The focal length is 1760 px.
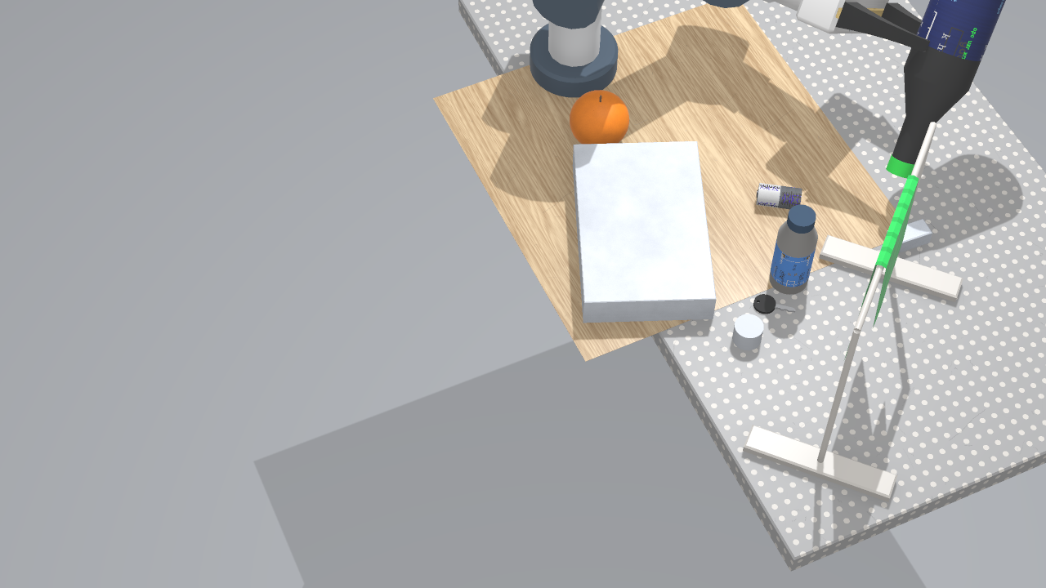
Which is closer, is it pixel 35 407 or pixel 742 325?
pixel 742 325

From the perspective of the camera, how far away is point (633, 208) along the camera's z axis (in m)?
2.006

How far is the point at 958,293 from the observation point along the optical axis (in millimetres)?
1976

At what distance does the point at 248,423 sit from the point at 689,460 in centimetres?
74.9

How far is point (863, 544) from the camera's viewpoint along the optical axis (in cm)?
285.8

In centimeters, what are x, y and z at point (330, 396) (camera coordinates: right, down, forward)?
(-33.0, 17.6, 301.8)

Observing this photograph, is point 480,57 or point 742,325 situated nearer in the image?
point 742,325

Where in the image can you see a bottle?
[794, 251]

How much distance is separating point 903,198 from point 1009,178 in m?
0.407

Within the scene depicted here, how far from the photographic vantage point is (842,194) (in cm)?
207.0

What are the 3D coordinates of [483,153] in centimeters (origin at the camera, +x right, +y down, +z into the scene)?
(-4.7, -16.8, 210.5)

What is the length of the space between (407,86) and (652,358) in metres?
0.776

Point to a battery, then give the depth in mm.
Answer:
(778, 196), 2039 mm

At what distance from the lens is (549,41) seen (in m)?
2.137

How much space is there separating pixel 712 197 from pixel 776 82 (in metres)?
0.201

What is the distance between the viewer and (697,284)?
1.946 m

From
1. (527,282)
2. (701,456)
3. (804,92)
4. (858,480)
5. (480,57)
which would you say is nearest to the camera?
(858,480)

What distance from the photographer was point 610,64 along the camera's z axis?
2.143 m

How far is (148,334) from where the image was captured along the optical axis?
3091 mm
